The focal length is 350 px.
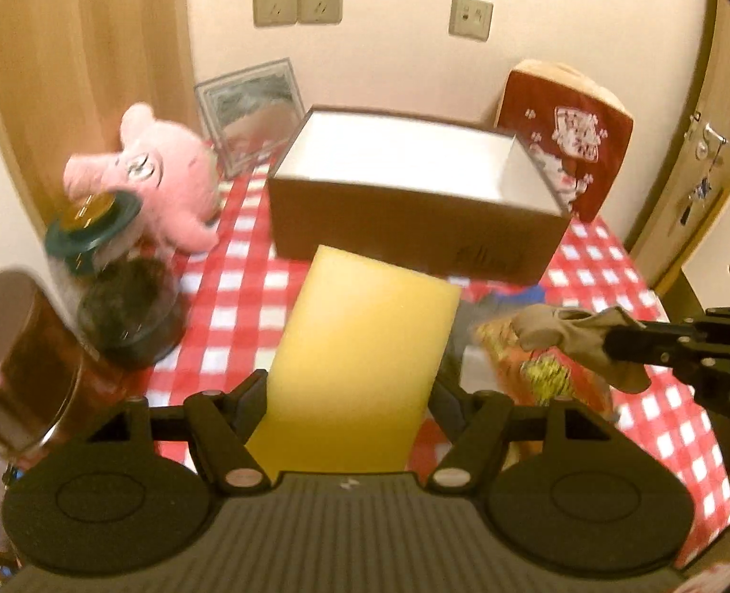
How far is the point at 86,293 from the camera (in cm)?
22.5

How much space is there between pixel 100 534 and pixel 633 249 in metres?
1.268

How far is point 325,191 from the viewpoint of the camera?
352mm

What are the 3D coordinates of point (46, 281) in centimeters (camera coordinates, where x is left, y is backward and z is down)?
(28.5, -22.2, -1.2)

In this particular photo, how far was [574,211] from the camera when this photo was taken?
545 millimetres

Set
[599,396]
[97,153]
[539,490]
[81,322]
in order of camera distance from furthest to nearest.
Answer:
1. [97,153]
2. [599,396]
3. [81,322]
4. [539,490]

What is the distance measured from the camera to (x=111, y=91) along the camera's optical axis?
1.034 feet

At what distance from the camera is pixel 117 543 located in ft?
0.116

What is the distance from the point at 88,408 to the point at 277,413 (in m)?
0.139

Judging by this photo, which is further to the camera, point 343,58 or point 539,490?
point 343,58

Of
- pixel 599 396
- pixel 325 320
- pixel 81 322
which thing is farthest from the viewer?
pixel 599 396

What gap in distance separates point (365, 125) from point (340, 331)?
1.574 feet

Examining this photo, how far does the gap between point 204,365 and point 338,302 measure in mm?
245

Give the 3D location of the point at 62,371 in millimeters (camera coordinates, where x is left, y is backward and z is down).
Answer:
(171, -143, 44)

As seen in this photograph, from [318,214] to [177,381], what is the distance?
0.756 feet

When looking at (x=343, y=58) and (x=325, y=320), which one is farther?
(x=343, y=58)

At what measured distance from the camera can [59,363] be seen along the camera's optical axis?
0.464 feet

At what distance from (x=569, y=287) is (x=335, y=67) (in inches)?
22.87

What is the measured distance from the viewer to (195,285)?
393 mm

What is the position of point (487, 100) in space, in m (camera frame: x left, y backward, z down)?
(-0.272, -0.654, -0.424)

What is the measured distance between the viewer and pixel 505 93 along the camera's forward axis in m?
0.478

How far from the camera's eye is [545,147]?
1.647 feet

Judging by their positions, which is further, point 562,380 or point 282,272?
point 282,272
